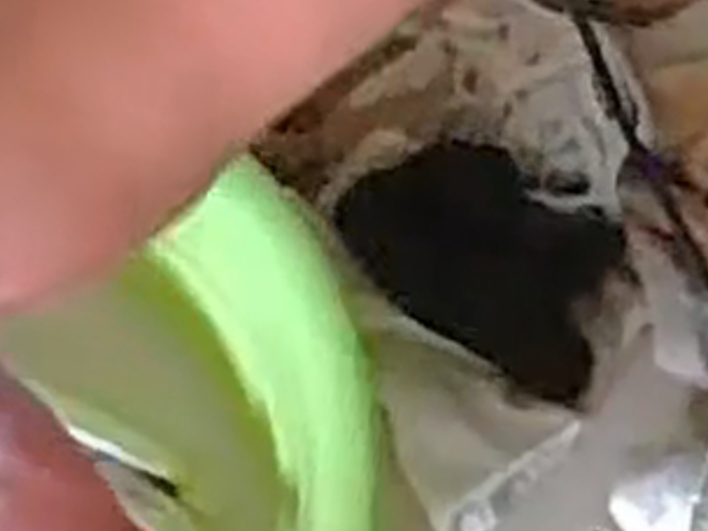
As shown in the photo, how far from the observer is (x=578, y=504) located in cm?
69.3

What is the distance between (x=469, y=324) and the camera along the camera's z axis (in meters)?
0.716

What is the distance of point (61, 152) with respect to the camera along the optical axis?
0.351m

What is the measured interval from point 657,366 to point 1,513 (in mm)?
411

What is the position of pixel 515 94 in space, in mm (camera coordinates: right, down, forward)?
(65, -69, 737)

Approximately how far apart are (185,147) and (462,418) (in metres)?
0.358

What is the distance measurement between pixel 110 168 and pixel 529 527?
1.198 ft

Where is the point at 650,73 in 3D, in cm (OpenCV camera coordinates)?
(12.3, -8.0, 76.4)

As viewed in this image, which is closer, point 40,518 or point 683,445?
point 40,518

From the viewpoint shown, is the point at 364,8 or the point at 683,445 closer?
the point at 364,8

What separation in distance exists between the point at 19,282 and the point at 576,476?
37.6 cm

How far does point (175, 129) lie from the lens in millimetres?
356

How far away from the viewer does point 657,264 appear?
2.401 ft

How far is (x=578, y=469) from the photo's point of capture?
0.700 meters

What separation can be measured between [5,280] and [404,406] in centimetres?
35.0

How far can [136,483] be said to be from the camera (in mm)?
599

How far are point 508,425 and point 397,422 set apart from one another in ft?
0.144

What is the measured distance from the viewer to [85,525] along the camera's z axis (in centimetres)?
35.5

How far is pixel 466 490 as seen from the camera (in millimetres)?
686

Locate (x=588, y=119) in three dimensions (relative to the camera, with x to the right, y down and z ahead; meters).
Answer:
(0.095, -0.059, 0.743)
